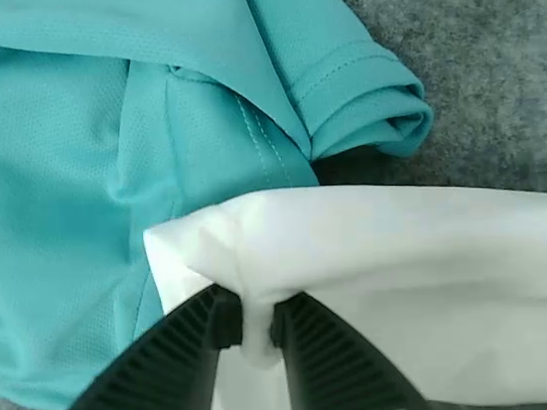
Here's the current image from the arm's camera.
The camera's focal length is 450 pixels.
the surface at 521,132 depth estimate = 6.8 inches
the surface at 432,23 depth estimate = 7.1 inches
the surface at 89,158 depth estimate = 6.3 inches
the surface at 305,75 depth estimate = 6.0 inches
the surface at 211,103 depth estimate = 5.7 inches
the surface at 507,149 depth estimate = 6.8 inches
